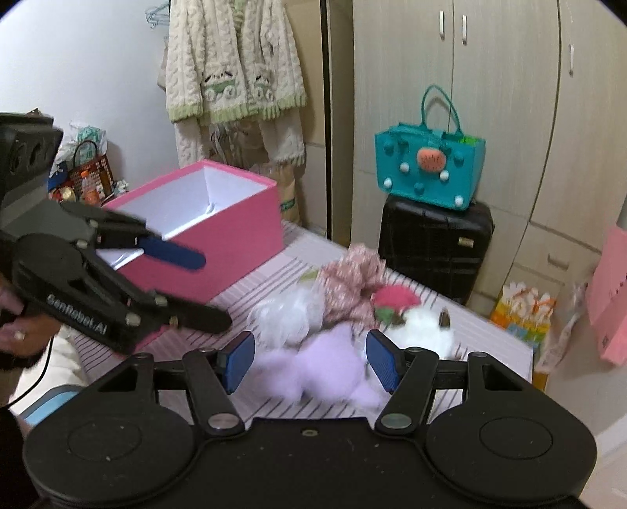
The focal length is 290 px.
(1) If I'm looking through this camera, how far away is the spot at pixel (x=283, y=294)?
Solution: 11 inches
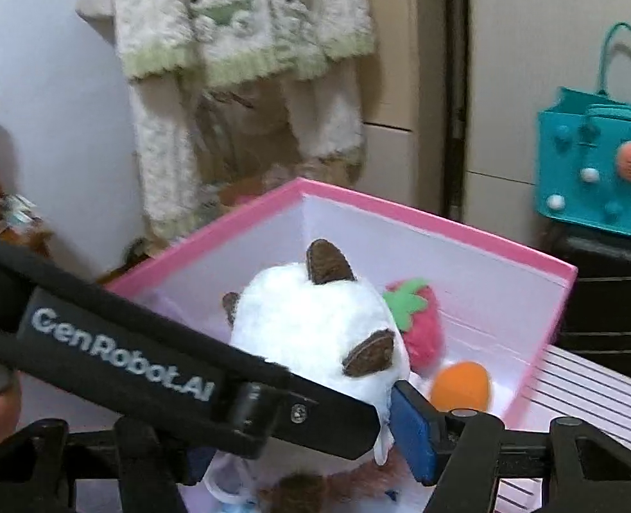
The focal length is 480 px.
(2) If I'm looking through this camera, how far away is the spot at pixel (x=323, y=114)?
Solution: 44 inches
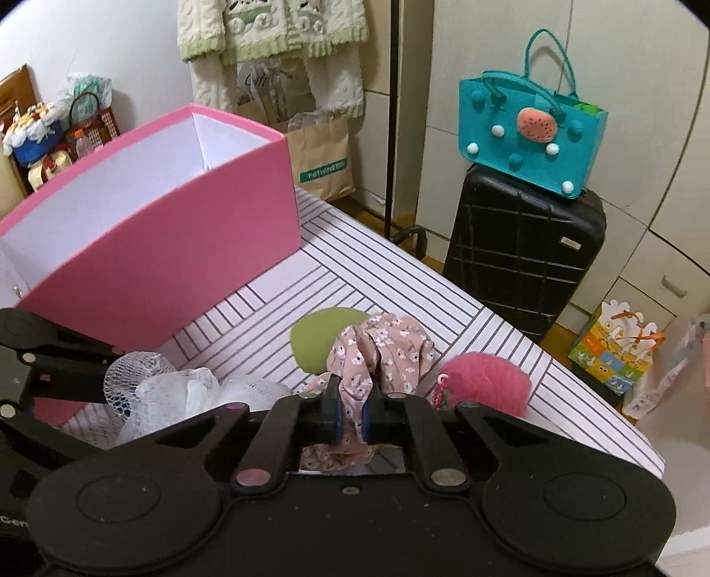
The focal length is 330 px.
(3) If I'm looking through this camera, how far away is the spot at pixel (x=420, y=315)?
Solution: 10 inches
